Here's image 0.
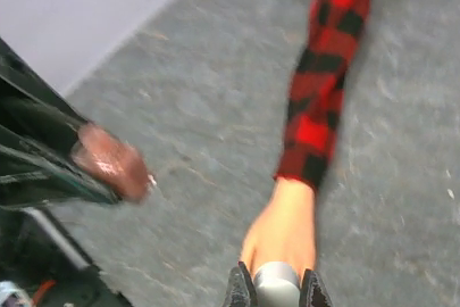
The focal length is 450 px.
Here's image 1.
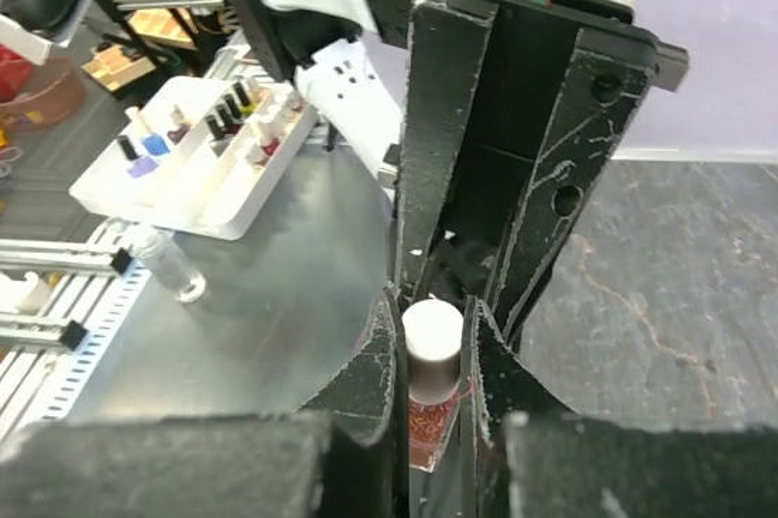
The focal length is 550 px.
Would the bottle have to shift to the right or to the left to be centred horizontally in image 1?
right
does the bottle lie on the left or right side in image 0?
left
